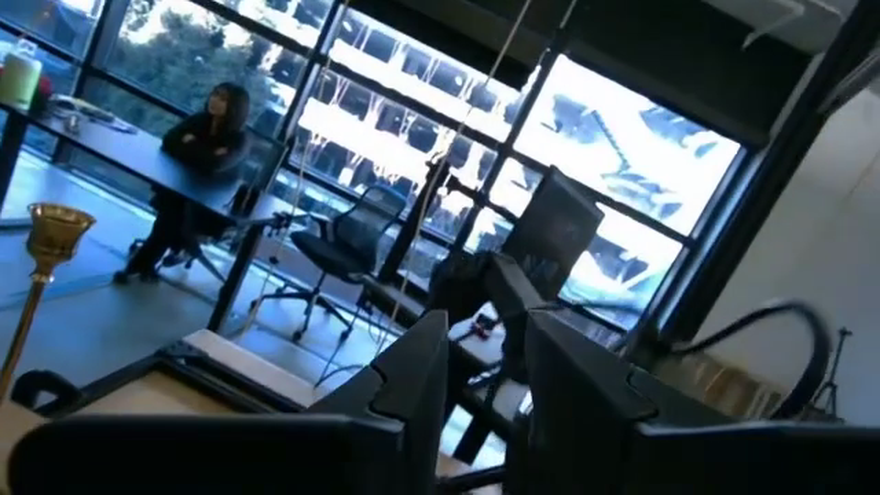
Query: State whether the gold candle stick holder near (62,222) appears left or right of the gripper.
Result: Left, judging by the image.
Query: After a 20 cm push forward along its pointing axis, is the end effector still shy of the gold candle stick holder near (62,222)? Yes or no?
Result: no
